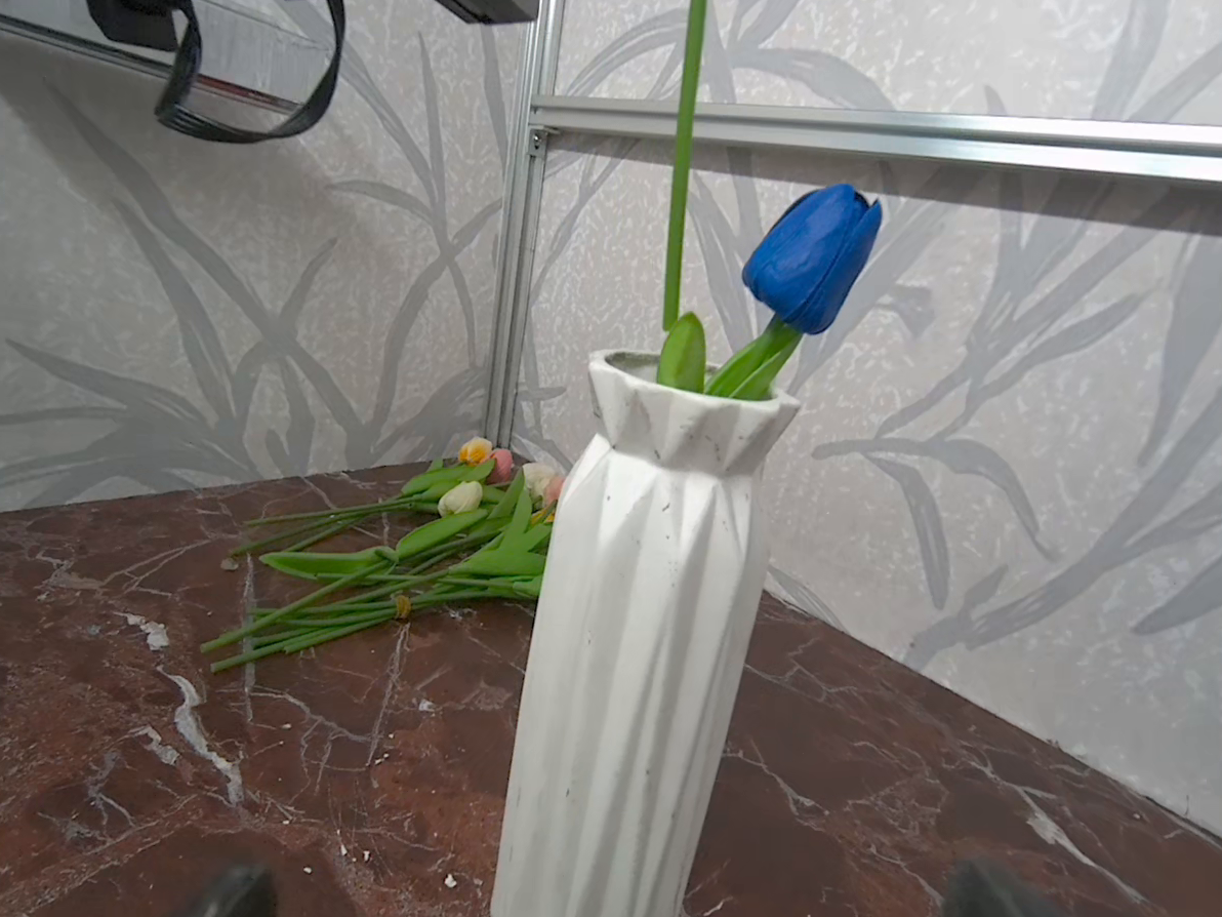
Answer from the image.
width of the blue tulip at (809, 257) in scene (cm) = 3.0
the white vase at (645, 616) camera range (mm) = 223
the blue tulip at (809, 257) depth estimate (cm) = 21.2
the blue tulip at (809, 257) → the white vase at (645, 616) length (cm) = 11.6
